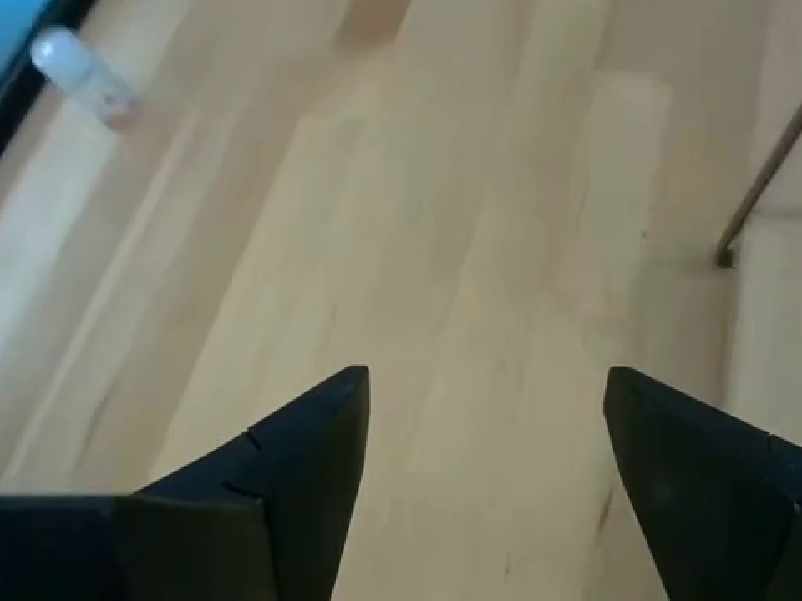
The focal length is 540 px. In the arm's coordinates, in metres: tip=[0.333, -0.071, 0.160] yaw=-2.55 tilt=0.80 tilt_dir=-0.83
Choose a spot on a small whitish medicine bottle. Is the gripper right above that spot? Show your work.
Small whitish medicine bottle: at (67, 60)
Spot straight below the gripper: (513, 492)
Offset right in the picture: about -0.276 m
Offset up in the picture: about 0.272 m
Picture right, in the arm's axes = (cos(yaw), sin(yaw)) = (cos(-2.55), sin(-2.55)) = (-0.830, -0.558)
Picture up, in the arm's axes = (-sin(yaw), cos(yaw)) = (0.558, -0.830)
Move = offset right * picture right + offset up * picture up = -0.276 * (-0.830, -0.558) + 0.272 * (0.558, -0.830) = (0.381, -0.072) m
New position = tip + move = (0.333, -0.071) + (0.381, -0.072) = (0.714, -0.143) m
Length of the move = sqrt(0.381^2 + (-0.072)^2) = 0.388 m
Lined up (within 0.02 m)? 0.388 >= 0.02, so no
